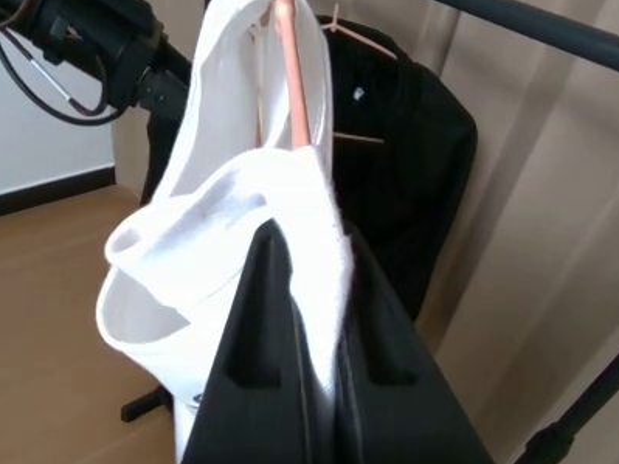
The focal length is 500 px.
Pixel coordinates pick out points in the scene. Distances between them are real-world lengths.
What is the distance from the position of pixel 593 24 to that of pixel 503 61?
114mm

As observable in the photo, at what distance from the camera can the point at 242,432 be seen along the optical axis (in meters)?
0.075

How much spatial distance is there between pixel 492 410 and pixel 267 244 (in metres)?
0.946

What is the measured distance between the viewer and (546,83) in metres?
0.679

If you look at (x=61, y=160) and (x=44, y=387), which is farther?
(x=61, y=160)

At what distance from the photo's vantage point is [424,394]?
83 mm

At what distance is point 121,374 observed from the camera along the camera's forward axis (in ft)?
4.460

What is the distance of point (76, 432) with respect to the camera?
47.37 inches

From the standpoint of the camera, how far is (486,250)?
82.4cm

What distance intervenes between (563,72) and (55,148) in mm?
1621

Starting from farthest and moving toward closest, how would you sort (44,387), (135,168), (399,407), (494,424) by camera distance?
(135,168)
(44,387)
(494,424)
(399,407)

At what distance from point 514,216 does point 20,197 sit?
1.661 meters

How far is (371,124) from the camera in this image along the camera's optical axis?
0.684 m

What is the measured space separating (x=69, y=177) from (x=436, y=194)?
151.3 cm

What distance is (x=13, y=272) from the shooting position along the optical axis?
1.546 metres

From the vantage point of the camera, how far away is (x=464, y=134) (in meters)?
0.699

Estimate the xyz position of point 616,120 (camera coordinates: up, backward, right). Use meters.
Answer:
(0.134, -0.636, 0.370)

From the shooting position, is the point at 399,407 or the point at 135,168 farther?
the point at 135,168

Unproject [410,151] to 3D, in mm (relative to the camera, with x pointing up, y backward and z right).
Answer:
(110, -703, 137)

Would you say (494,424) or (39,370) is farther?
(39,370)

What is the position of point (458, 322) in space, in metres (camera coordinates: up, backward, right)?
(-0.164, -0.922, 0.268)

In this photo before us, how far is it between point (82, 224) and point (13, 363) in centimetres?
62.1

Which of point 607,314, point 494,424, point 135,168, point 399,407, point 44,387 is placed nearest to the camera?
point 399,407
